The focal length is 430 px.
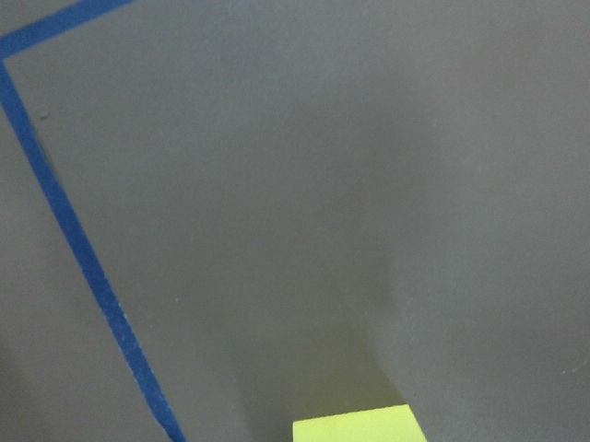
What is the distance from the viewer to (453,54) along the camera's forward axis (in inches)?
8.16

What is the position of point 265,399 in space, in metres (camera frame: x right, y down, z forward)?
(-0.015, 0.094, 0.221)

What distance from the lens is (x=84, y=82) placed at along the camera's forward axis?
20.5cm

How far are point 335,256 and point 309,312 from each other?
0.03 metres

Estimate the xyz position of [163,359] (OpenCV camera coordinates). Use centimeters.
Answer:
(-6.8, 7.2, 21.8)

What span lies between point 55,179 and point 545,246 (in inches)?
9.75

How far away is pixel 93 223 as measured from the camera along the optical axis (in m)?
0.21

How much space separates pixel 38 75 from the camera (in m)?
0.20

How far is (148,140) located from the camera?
208 mm

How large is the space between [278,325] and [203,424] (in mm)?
66

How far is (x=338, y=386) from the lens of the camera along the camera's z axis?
0.22 metres

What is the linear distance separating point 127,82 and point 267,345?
0.15 m

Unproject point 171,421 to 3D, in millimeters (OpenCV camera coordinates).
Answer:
(-64, 105, 221)

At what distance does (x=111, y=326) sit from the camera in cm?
21.6

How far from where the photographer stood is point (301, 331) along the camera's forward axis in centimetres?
21.8

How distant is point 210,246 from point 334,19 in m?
0.13

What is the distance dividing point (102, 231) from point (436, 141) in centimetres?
17.2

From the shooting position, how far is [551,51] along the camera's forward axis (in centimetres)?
20.8
